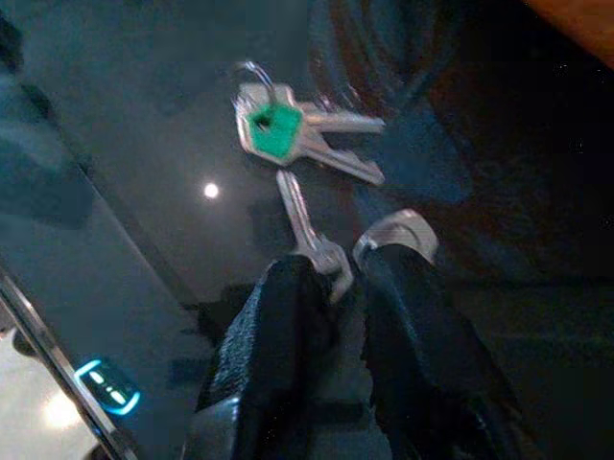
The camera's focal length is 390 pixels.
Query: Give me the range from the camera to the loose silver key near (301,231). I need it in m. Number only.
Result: 0.123
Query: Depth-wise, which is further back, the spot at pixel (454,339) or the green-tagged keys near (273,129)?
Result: green-tagged keys near (273,129)
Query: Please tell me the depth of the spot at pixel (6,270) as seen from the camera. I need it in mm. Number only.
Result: 116
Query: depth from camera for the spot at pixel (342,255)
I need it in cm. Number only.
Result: 11.7
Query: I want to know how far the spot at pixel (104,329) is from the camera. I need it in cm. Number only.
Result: 11.6
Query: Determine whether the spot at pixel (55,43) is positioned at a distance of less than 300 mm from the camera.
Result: Yes.
